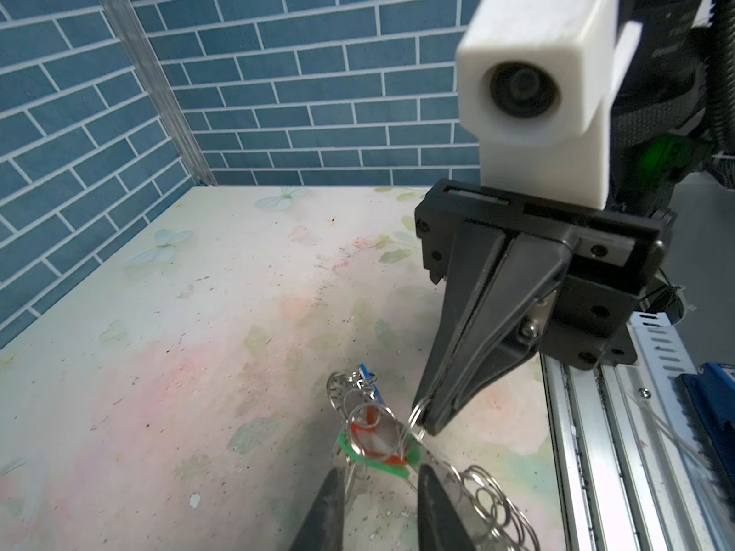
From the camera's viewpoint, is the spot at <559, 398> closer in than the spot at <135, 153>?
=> yes
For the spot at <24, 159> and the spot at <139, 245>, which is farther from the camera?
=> spot at <139, 245>
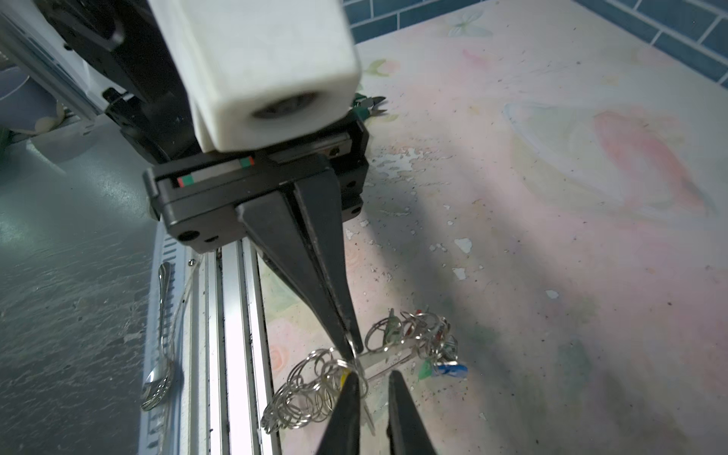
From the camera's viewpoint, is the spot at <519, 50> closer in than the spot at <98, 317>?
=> no
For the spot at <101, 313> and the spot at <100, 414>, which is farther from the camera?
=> spot at <101, 313>
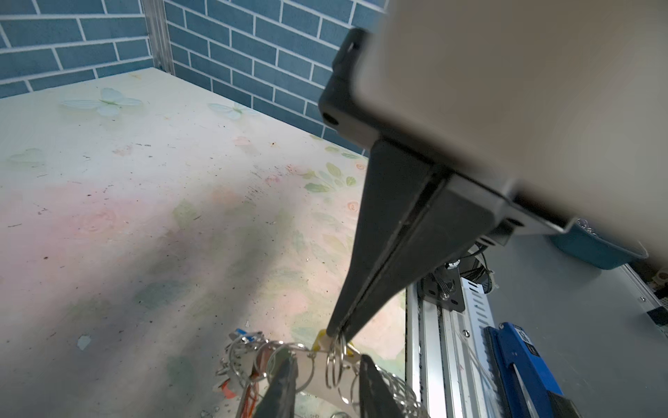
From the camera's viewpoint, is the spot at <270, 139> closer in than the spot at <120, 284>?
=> no
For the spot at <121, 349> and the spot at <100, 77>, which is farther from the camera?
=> spot at <100, 77>
